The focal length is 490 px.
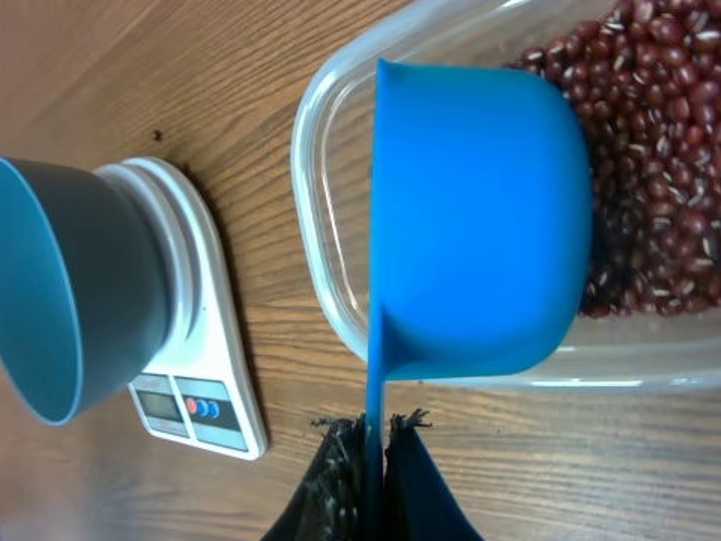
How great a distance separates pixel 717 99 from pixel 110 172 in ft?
1.09

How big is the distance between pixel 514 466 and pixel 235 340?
0.630 feet

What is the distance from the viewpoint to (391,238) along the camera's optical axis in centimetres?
9.3

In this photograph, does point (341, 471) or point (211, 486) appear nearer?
point (341, 471)

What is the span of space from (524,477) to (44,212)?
0.27m

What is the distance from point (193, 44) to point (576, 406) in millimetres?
311

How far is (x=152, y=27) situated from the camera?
13.63 inches

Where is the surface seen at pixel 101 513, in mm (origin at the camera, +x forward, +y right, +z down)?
(582, -301, 283)

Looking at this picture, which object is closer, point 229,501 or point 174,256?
point 174,256

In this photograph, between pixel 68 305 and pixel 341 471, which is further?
pixel 68 305

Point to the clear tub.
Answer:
(691,353)

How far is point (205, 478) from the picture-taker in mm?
413

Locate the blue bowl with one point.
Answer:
(53,286)

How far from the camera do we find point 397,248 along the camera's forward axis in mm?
93

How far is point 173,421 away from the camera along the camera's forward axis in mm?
394

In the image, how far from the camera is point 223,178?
1.068 ft

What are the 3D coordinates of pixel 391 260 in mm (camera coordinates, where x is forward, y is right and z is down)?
(93, 6, -2)

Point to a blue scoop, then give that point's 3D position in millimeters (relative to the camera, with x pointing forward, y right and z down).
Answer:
(473, 226), at (95, 23, -9)

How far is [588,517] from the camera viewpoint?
20.9 centimetres

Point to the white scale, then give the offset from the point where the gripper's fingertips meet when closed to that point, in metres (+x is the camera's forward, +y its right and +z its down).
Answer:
(203, 374), offset (0.250, -0.113, 0.038)

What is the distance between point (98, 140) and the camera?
0.42 m
